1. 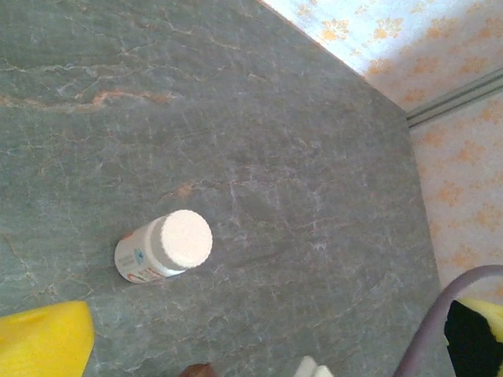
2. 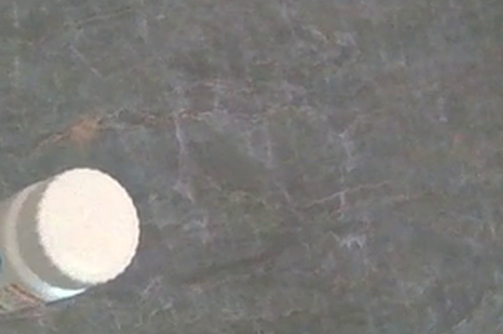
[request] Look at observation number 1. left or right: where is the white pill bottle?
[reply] Left.
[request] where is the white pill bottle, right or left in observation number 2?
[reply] Left.
